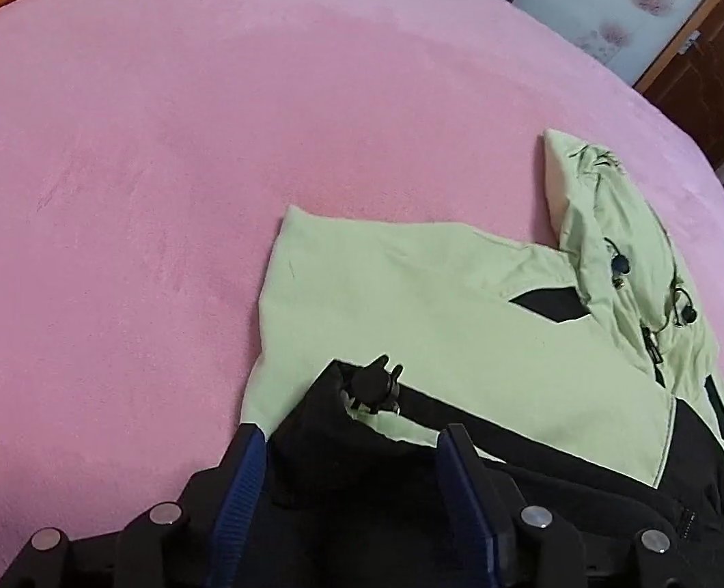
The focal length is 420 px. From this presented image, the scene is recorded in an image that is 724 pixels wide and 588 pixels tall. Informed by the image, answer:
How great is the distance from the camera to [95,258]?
172 millimetres

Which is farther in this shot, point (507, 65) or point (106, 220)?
point (507, 65)

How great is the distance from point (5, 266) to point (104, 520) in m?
0.131

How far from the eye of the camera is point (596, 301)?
268 millimetres

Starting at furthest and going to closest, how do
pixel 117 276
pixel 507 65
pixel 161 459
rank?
pixel 507 65
pixel 117 276
pixel 161 459

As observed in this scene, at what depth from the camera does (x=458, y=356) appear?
0.677 feet

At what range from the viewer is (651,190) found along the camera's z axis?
20.49 inches

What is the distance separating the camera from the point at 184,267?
188 mm

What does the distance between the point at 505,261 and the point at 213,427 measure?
0.199 m

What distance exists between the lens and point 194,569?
0.189ft

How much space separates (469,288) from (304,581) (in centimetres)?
17.4

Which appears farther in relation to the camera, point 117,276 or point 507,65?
point 507,65

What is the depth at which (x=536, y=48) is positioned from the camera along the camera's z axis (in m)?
0.728

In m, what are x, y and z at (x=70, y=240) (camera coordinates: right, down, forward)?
(-0.144, -0.030, 0.171)

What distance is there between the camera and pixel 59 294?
0.512ft

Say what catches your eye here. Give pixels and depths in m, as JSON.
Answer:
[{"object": "jacket", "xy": [436, 330], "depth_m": 0.211}, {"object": "bed", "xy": [74, 207], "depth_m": 0.181}]

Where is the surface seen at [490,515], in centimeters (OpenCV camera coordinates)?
(2.6, 4.3, 7.2)

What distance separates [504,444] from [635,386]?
0.447ft
